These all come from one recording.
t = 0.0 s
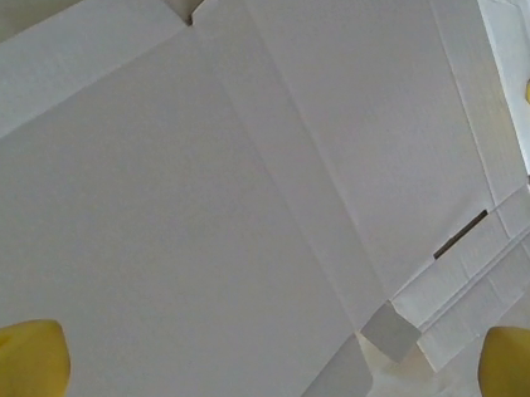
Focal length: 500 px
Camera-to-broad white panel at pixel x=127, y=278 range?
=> 22.2 centimetres
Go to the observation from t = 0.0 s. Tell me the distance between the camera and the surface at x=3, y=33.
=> 18.0 centimetres
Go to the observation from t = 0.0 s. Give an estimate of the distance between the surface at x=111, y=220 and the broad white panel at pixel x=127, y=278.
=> 2.8 centimetres
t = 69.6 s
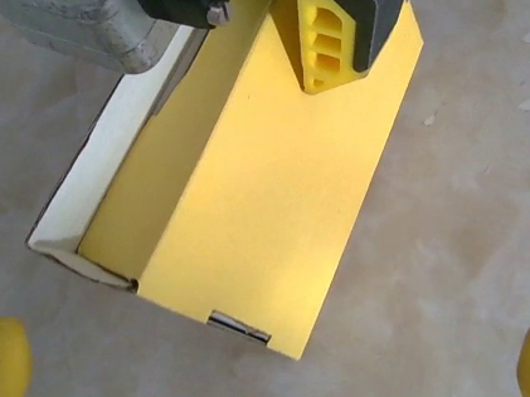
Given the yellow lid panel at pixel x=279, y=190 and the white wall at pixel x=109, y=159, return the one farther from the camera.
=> the yellow lid panel
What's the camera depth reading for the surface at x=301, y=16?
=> 15.8 centimetres
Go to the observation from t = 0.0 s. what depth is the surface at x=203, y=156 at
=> 22.7 centimetres
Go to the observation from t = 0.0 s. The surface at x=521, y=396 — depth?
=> 8.2 centimetres
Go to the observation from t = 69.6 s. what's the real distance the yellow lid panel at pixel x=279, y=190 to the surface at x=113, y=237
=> 6.9 centimetres
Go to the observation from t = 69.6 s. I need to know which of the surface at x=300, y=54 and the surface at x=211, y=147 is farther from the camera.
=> the surface at x=300, y=54
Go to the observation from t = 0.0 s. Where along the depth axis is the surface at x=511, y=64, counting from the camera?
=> 30.1 centimetres
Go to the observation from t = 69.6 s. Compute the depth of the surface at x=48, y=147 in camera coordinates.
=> 34.1 centimetres
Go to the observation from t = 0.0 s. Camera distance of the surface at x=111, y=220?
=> 21.4 centimetres
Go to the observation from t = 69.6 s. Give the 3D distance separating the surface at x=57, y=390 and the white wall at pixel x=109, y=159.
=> 17.8 centimetres
